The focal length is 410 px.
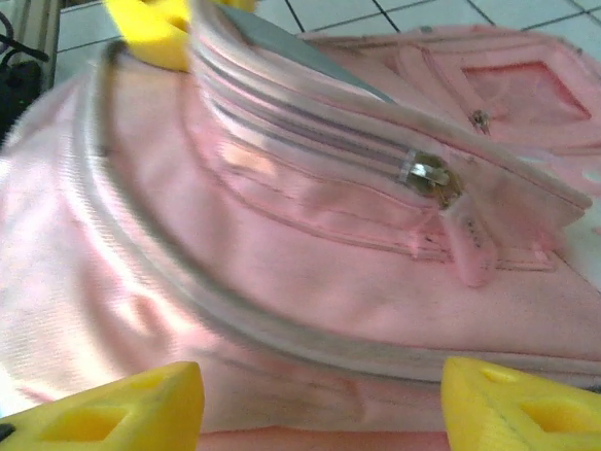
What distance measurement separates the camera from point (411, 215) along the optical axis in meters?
0.11

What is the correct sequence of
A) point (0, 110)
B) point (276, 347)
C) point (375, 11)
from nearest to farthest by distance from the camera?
point (276, 347) → point (0, 110) → point (375, 11)

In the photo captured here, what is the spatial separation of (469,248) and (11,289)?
128 mm

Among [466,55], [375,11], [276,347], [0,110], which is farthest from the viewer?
[375,11]

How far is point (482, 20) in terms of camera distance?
45.7 cm

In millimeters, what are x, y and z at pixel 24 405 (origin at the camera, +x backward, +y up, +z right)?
(-101, -44, -68)

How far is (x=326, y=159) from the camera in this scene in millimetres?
103

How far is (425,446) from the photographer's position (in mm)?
122

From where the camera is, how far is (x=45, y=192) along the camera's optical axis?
12.5cm

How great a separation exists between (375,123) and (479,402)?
0.07 m

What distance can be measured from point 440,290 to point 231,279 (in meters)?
0.06

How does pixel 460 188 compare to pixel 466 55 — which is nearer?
pixel 460 188

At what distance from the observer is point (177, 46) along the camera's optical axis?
0.458 feet

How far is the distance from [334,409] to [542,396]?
5.5 centimetres

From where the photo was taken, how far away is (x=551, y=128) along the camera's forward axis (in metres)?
0.27

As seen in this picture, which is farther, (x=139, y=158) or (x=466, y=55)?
(x=466, y=55)

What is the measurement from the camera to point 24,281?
11.3cm

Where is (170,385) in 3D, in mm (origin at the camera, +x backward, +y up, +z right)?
(-78, -31, -25)

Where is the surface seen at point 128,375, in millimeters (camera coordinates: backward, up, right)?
(-99, -37, -42)

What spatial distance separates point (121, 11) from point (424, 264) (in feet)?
0.40

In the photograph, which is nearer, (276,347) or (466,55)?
(276,347)

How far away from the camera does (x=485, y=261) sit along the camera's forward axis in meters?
0.12

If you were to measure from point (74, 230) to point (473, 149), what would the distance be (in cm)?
11.0
